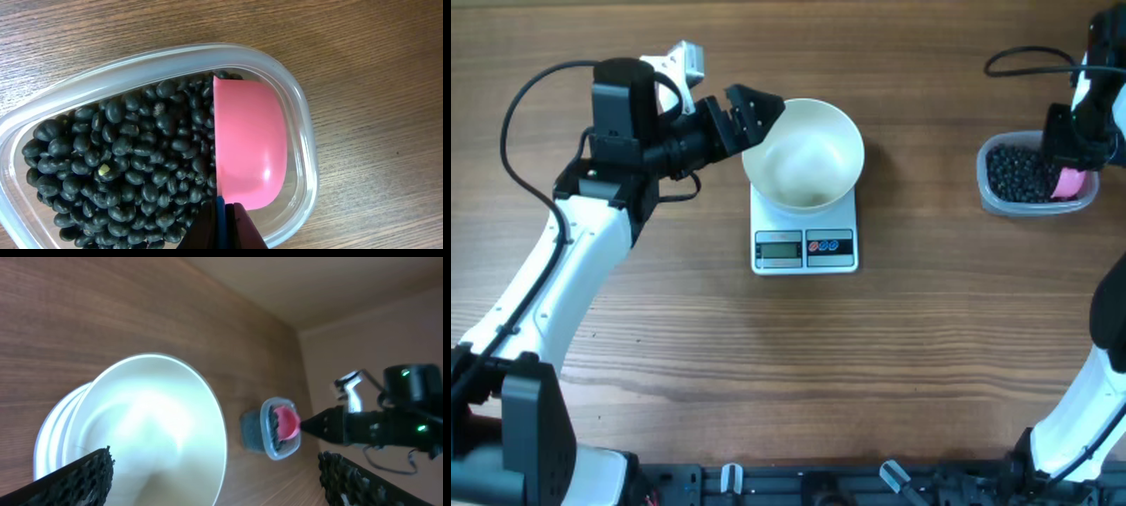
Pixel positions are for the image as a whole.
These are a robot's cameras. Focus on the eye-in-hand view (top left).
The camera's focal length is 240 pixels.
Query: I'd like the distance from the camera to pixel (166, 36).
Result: 16.9 cm.
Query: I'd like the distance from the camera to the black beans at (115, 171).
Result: 12.7 cm.
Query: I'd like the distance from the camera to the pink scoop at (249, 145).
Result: 11.4 cm.
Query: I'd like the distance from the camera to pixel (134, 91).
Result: 12.7 cm.
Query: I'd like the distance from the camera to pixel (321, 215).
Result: 22.7 cm.
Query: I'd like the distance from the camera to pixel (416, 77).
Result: 19.5 cm.
